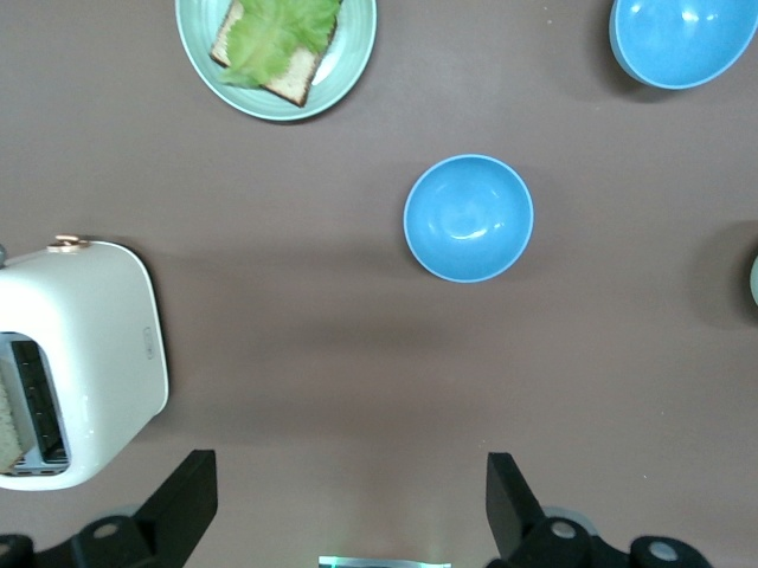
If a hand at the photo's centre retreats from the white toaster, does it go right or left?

right

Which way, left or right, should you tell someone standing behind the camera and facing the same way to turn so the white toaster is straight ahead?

left

